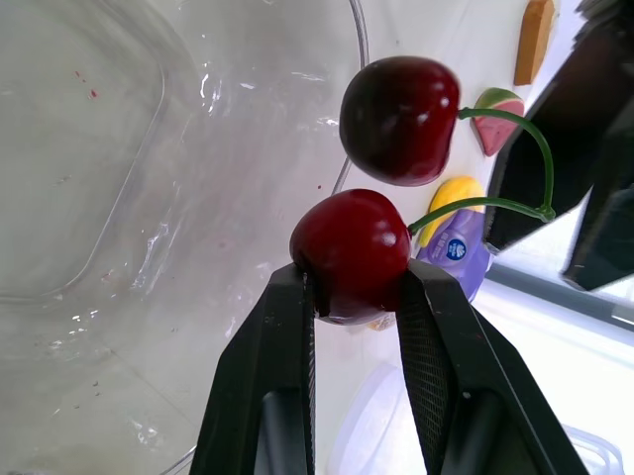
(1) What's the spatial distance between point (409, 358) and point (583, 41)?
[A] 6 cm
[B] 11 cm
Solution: [B] 11 cm
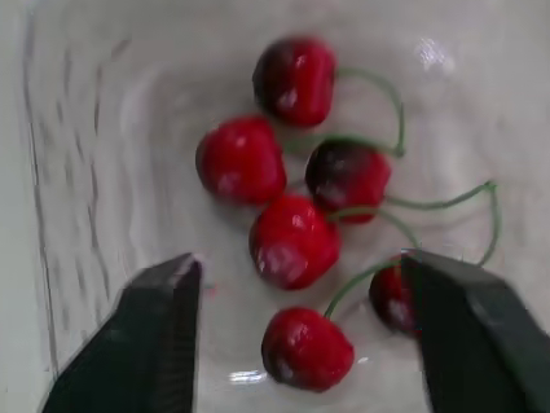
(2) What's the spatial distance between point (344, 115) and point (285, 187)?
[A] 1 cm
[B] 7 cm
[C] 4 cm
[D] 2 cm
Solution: [C] 4 cm
